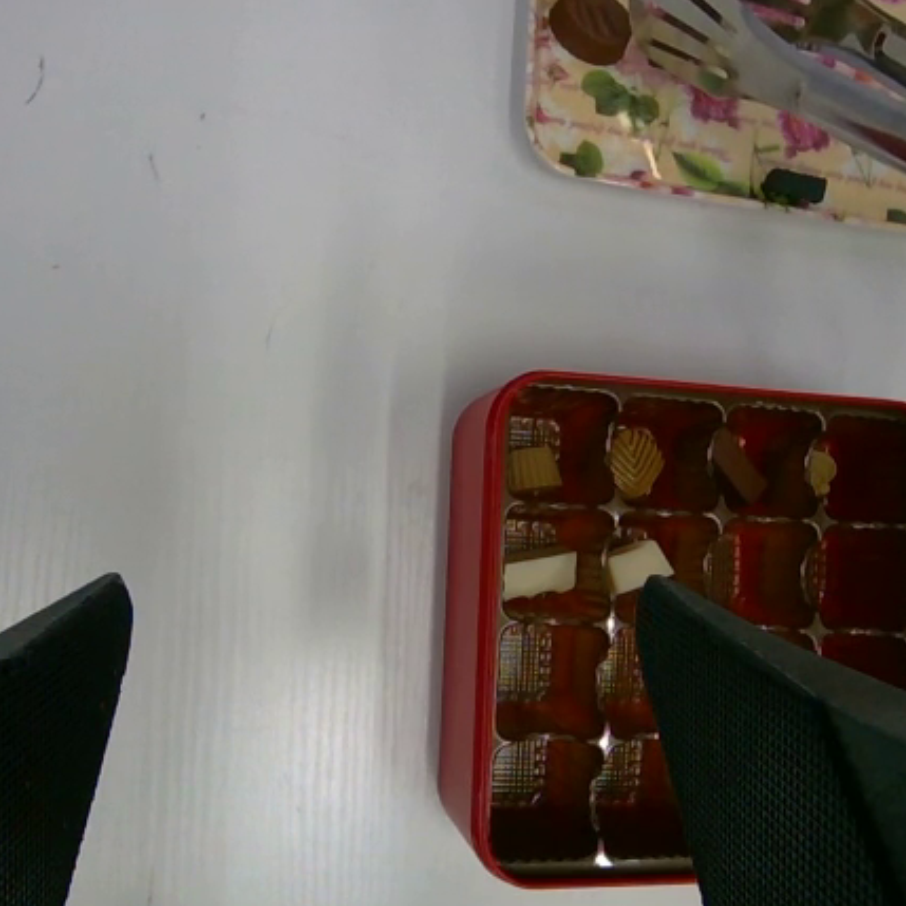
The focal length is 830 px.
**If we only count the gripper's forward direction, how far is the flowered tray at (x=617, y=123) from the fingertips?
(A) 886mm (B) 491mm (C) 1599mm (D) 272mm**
(D)

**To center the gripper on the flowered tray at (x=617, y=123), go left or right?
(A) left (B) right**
(B)

